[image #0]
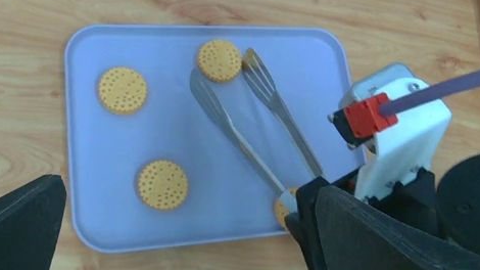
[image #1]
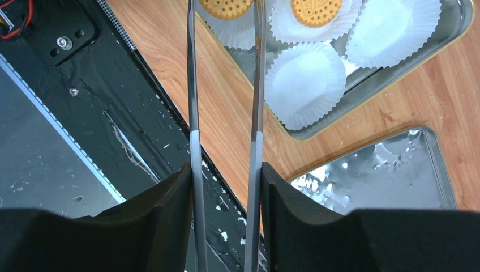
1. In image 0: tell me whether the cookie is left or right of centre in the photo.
Left.
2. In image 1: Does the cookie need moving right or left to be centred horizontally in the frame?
Left.
